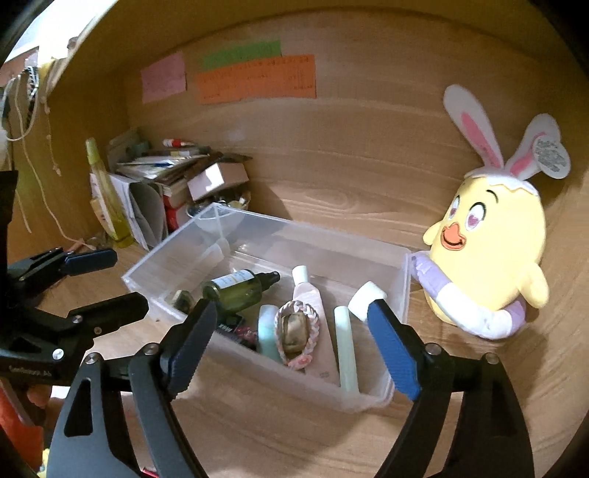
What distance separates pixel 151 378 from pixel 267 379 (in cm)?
15.3

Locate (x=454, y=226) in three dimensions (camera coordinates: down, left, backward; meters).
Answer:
(-0.019, -0.169, -0.190)

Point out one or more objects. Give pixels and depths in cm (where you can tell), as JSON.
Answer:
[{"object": "chick plush", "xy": [493, 250]}, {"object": "pale green stick", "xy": [346, 349], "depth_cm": 19.5}, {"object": "dark green bottle", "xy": [237, 291], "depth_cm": 22.2}, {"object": "braided band", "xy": [296, 331]}, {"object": "pink tube", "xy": [313, 305], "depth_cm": 23.7}]

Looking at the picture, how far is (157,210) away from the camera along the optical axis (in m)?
0.329

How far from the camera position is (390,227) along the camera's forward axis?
1.069 feet

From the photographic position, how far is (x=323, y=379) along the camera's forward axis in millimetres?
179

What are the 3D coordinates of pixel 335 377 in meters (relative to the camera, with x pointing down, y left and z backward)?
(0.122, -0.041, -0.180)

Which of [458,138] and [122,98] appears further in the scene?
[122,98]

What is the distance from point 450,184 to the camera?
24.8cm

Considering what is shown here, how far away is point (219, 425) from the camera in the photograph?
0.485 ft

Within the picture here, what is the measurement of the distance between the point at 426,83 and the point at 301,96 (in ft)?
0.555

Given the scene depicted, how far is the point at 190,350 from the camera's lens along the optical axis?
77 millimetres

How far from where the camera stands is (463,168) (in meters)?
0.226

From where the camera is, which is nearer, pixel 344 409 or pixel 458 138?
pixel 344 409

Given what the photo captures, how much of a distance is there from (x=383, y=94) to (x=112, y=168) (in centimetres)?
48.9

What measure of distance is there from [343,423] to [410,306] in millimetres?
161

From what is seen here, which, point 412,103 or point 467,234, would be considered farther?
point 412,103

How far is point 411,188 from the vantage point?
27.9 centimetres
